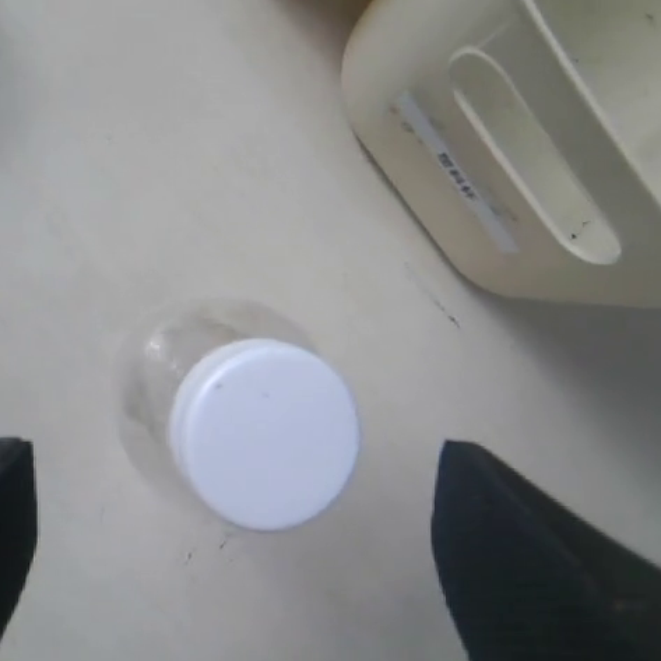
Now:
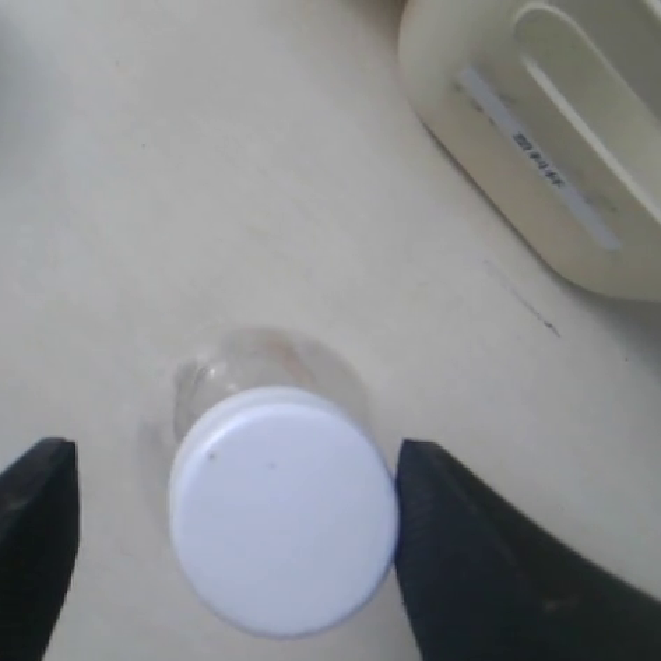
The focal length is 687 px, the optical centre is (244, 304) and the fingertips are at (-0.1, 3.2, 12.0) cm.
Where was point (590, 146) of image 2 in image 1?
[501, 166]
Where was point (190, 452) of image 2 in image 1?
[200, 385]
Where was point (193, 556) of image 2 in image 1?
[203, 470]
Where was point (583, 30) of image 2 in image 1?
[506, 74]
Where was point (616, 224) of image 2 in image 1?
[516, 231]
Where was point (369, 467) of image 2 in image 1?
[340, 396]
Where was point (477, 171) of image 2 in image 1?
[401, 183]
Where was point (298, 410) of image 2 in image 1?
[286, 350]
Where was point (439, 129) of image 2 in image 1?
[371, 143]
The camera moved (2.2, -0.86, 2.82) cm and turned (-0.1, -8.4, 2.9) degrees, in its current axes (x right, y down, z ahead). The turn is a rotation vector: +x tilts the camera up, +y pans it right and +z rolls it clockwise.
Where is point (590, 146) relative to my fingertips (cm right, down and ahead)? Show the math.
Same point in image 1: (501, 166)
Lens distortion: small
Without the rotation = (501, 166) rotated by (0.1, 8.4, -2.9) degrees = (615, 139)
Parallax in x = 615 - 590 = 25 px
Pixels from centre = 615 - 244 = 371 px
Depth = (focal length * move right - pixels from centre * move ahead) / parallax = (687 * 2.2 - 371 * 2.82) / 25 = (1511.4 - 1046.22) / 25 = 465.18 / 25 = 18.6 cm
Right of the camera = (x - centre x) * depth / focal length = (590 - 244) * 18.6 / 687 = 9.4 cm
Down from the camera = (y - centre y) * depth / focal length = (146 - 304) * 18.6 / 687 = -4.3 cm
From the fingertips = (right, down, depth) - fingertips = (9.4, -4.3, 18.6) - (-0.1, 3.2, 12.0) = (9.5, -7.5, 6.6) cm
Between the fingers? no
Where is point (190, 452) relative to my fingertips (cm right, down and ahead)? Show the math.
Same point in image 1: (200, 385)
Lens distortion: small
Without the rotation = (200, 385) rotated by (0.1, 8.4, -2.9) degrees = (305, 383)
Parallax in x = 305 - 190 = 115 px
Pixels from centre = 305 - 244 = 61 px
Depth = (focal length * move right - pixels from centre * move ahead) / parallax = (687 * 2.2 - 61 * 2.82) / 115 = (1511.4 - 172.02) / 115 = 1339.38 / 115 = 11.6 cm
Right of the camera = (x - centre x) * depth / focal length = (190 - 244) * 11.6 / 687 = -0.9 cm
Down from the camera = (y - centre y) * depth / focal length = (452 - 304) * 11.6 / 687 = 2.5 cm
From the fingertips = (right, down, depth) - fingertips = (-0.9, 2.5, 11.6) - (-0.1, 3.2, 12.0) = (-0.8, -0.7, -0.4) cm
Between the fingers? yes
